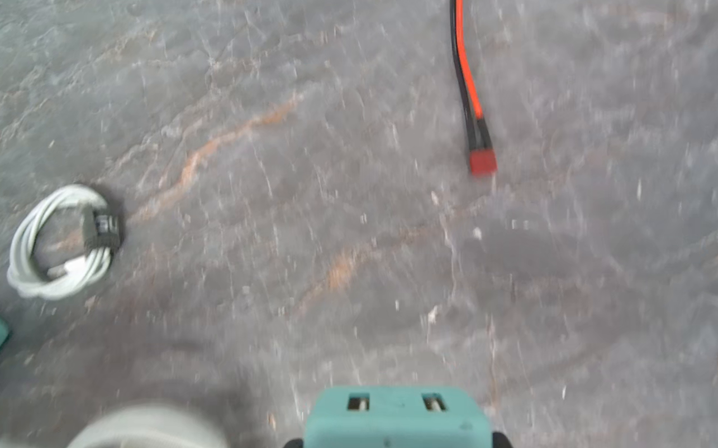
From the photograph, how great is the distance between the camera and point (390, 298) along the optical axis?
200mm

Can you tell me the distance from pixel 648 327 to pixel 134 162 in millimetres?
306

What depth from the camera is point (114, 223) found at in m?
0.233

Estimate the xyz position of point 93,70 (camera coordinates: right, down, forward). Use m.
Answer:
(-0.175, -0.094, 0.273)

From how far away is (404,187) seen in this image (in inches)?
8.40

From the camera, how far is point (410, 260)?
203mm

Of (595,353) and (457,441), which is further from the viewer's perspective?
(595,353)

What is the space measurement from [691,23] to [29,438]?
43.4 centimetres

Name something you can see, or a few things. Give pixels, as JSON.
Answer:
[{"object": "loose cable", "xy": [59, 243]}]

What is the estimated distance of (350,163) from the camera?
22.3cm

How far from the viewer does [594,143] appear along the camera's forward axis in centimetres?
19.9

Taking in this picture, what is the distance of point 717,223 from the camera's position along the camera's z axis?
0.582 ft

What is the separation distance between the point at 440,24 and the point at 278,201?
0.138 meters

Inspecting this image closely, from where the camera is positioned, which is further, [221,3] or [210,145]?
[221,3]

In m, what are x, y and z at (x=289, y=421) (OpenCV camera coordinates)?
(-0.036, 0.098, 0.195)

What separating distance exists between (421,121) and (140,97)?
0.597ft

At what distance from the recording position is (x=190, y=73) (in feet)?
0.846
